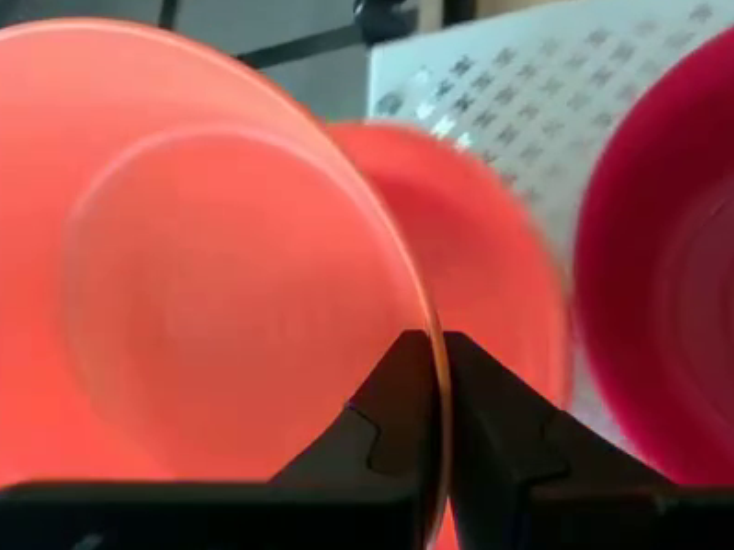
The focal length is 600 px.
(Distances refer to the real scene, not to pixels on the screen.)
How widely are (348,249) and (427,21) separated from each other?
326mm

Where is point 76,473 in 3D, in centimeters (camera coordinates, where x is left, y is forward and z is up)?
(7.1, 14.9, -4.9)

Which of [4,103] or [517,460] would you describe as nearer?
[517,460]

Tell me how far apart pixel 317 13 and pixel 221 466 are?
1.59m

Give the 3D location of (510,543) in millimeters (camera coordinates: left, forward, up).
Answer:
(-16, 66, -30)

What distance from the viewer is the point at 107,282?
0.486ft

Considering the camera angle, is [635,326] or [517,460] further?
[635,326]

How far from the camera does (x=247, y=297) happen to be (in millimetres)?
137

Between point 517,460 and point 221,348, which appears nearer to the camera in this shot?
point 517,460

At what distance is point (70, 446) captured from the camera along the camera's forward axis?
0.497 feet

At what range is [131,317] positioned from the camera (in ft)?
0.49

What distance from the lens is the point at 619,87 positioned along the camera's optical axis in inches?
7.92

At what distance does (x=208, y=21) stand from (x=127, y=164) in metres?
1.82

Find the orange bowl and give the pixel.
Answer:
(504, 240)

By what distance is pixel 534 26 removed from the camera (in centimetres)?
22.3

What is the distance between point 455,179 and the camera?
16.4 cm

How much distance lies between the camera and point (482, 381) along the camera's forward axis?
0.08 metres

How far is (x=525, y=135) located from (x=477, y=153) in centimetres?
1.8
